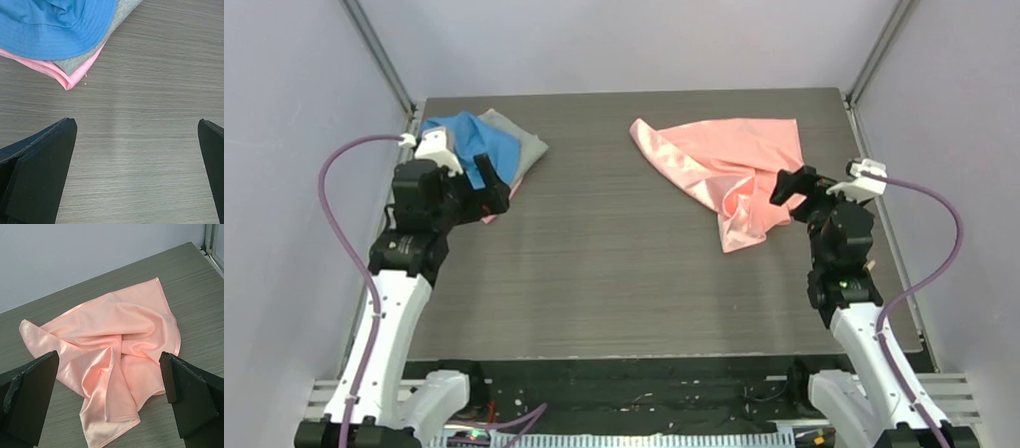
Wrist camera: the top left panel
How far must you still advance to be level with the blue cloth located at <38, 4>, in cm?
22.2 centimetres

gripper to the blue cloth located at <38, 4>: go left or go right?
left

